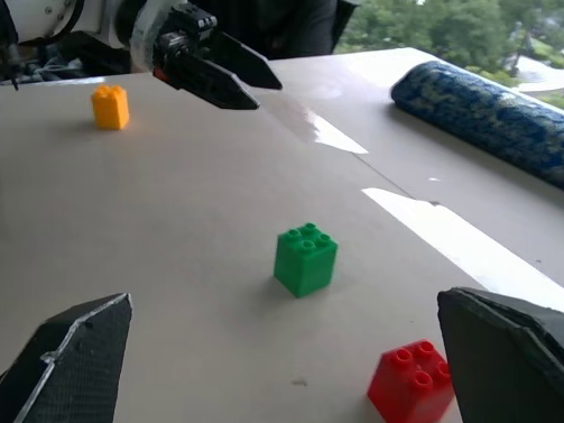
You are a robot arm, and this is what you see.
The green cube located at <305, 248> less wide than 0.093 m? Yes.
Please tell me the depth of the green cube located at <305, 248> as seen from the camera. Report lengths in metres. Roughly 0.280 m.
Compute the depth of the red cube located at <409, 392> in camera coordinates. Report lengths in metres. Roughly 0.209 m.
dist the green cube located at <305, 248> to the red cube located at <409, 392> (metres)? Roughly 0.108 m.
